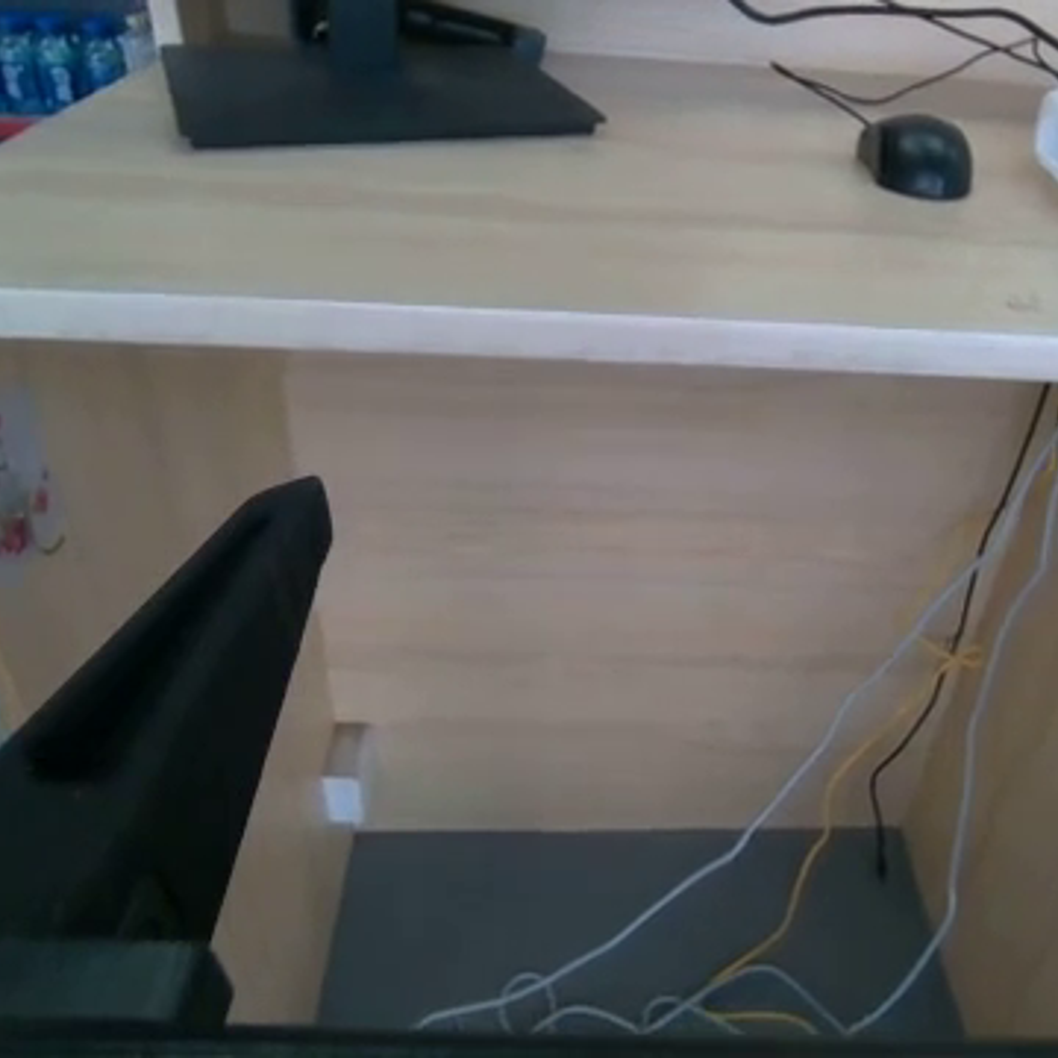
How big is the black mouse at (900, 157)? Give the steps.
True span ~ 5.8 cm
Endpoints: (859, 157), (971, 157)
Apparent span = 971 - 859 = 112 px
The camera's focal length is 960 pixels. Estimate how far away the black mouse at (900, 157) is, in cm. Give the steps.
Distance = focal length * true span / apparent span = 960 * 5.8 / 112 = 49.7 cm
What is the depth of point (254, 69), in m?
0.542
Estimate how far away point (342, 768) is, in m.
1.118
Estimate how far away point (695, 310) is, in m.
0.349
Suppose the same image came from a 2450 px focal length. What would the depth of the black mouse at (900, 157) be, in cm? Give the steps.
Distance = focal length * true span / apparent span = 2450 * 5.8 / 112 = 126.9 cm
